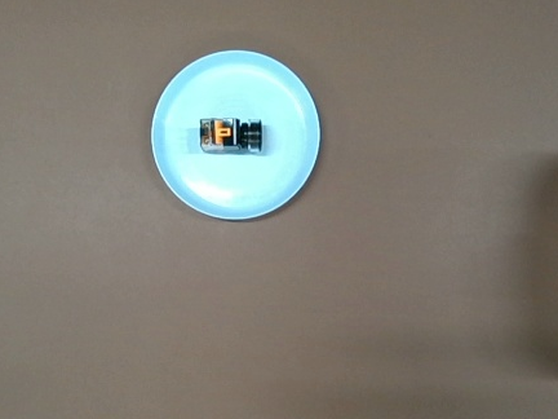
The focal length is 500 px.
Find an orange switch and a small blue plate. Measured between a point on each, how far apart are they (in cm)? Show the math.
Orange switch: at (233, 136), depth ~ 52.9 cm
Small blue plate: at (238, 197), depth ~ 56.6 cm
Difference in the image plane ~ 5.9 cm
Depth difference = 56.6 - 52.9 = 3.7 cm
Distance = sqrt(difference in the image plane**2 + depth difference**2) = sqrt(5.9**2 + 3.7**2) = 7.0 cm
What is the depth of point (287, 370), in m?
0.573
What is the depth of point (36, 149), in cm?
57.4
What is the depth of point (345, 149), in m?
0.567
